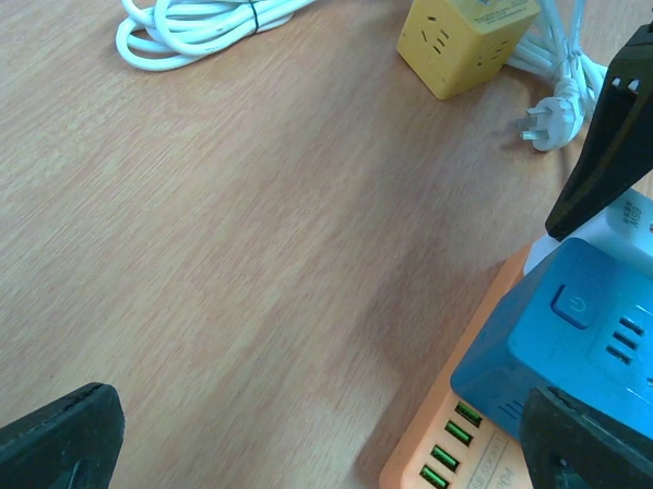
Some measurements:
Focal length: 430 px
To bring the white plug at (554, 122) into the middle of the view after focusing on the yellow cube adapter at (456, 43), should I tell the operator to pan left or right? right
Which direction, as seen by the camera, would carry the yellow cube adapter away from the white plug rather than toward it: left or right? left
